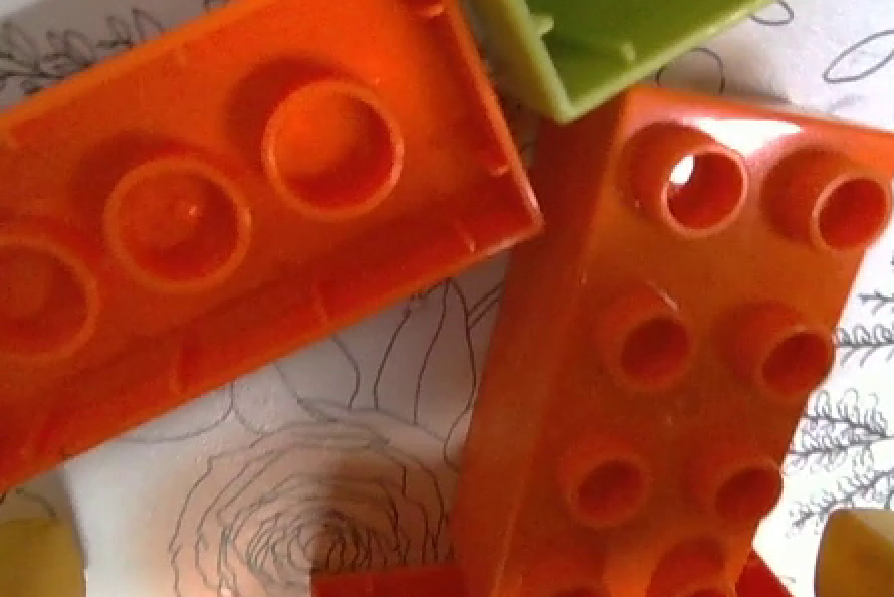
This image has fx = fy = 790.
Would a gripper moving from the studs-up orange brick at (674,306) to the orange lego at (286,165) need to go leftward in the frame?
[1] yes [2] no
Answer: 1
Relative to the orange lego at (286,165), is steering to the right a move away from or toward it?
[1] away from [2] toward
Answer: 1
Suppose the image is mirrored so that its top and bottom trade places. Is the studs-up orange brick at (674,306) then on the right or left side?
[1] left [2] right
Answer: 2
